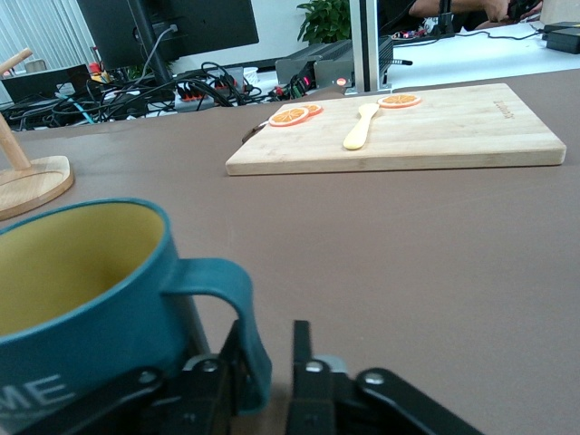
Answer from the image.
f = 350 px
- I'd like the distance from the camera to the surface at (362, 217). Use millimeters. Digits only.
= 291
- quick q: the surface at (469, 113) farther from cam than the handle at pixel (237, 307)?
= Yes.
- From the camera's point of view, is the surface at (15, 247) more than 60 millimetres away?
= Yes.
